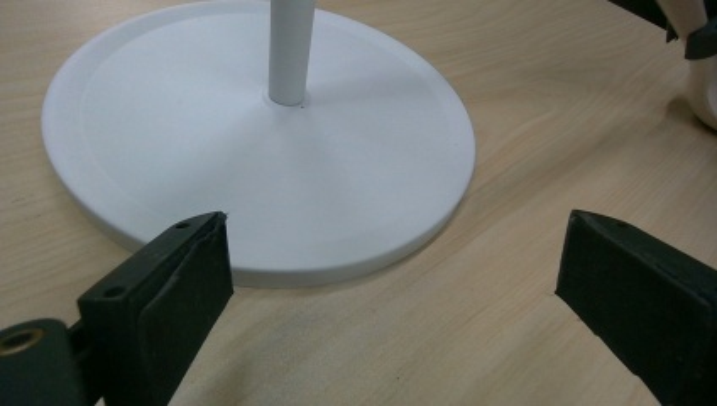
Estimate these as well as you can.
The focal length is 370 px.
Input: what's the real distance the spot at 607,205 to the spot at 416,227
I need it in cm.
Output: 12.9
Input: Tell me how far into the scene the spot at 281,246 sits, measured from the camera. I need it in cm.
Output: 13.8
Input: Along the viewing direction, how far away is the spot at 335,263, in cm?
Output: 13.9
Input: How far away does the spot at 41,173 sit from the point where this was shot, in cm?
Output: 15.0
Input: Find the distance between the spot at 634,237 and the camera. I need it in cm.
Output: 7.7
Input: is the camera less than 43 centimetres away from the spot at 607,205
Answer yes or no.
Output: Yes
